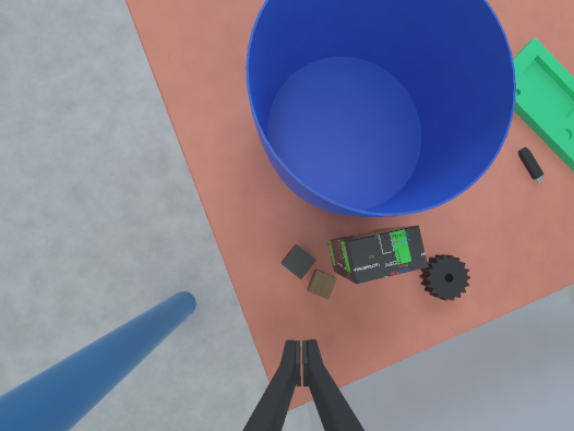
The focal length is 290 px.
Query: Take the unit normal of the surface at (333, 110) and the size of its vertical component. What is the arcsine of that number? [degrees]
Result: 90 degrees.
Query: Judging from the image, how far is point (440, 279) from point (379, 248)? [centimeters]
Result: 12.3cm.
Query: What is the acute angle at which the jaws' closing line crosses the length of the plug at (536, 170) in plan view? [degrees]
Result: 59 degrees.
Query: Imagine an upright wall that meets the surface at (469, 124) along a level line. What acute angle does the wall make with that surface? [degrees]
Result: 5 degrees.
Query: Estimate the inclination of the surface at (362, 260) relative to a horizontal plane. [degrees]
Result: 0 degrees.
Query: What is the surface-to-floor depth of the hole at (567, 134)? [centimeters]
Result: 0.3cm.
